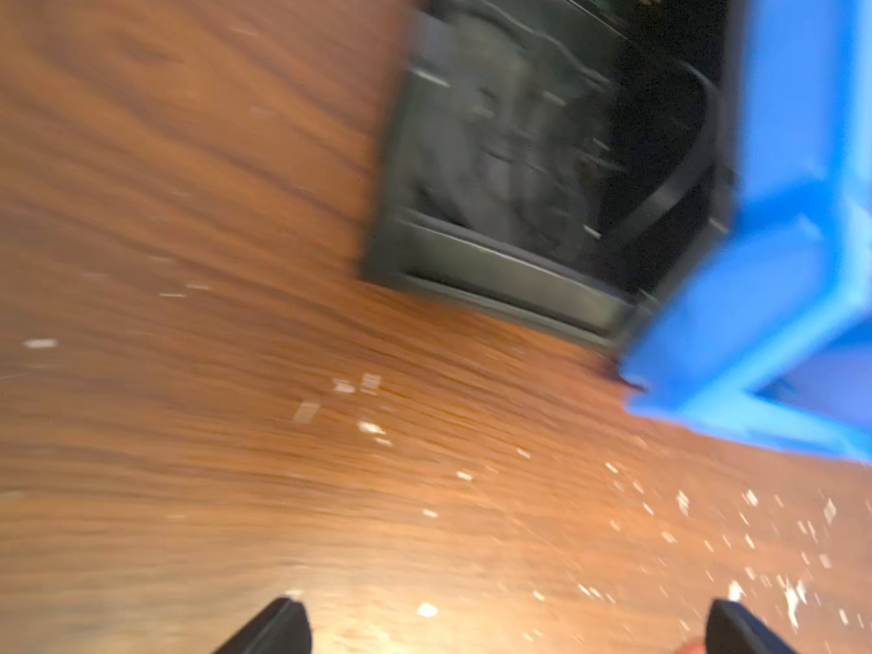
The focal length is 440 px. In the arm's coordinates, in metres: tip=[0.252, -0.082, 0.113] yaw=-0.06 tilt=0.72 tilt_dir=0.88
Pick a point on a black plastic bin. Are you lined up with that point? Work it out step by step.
Black plastic bin: at (559, 181)
Going straight down, the gripper lands at: (393, 514)
Error right in the image ≈ 0.077 m
Error up in the image ≈ 0.145 m
Image right, in the arm's axes = (cos(yaw), sin(yaw)) = (cos(-0.06), sin(-0.06)) = (0.998, -0.060)
Image up, in the arm's axes = (-sin(yaw), cos(yaw)) = (0.060, 0.998)
Move = error right × image right + error up × image up = 0.077 × (0.998, -0.060) + 0.145 × (0.060, 0.998) = (0.086, 0.140) m
Goal = tip + move = (0.252, -0.082) + (0.086, 0.140) = (0.338, 0.058) m
Distance to move = √(0.086² + 0.140²) = 0.164 m
Lined up (within 0.02 m)? 0.164 ≥ 0.02, so no
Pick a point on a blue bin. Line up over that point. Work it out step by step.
Blue bin: at (832, 382)
Going straight down, the gripper lands at: (393, 514)
Error right in the image ≈ 0.241 m
Error up in the image ≈ 0.054 m
Image right, in the arm's axes = (cos(yaw), sin(yaw)) = (cos(-0.06), sin(-0.06)) = (0.998, -0.060)
Image up, in the arm's axes = (-sin(yaw), cos(yaw)) = (0.060, 0.998)
Move = error right × image right + error up × image up = 0.241 × (0.998, -0.060) + 0.054 × (0.060, 0.998) = (0.244, 0.039) m
Goal = tip + move = (0.252, -0.082) + (0.244, 0.039) = (0.496, -0.043) m
Distance to move = √(0.244² + 0.039²) = 0.247 m
Lined up to begin with (within 0.02 m)? 0.247 ≥ 0.02, so no
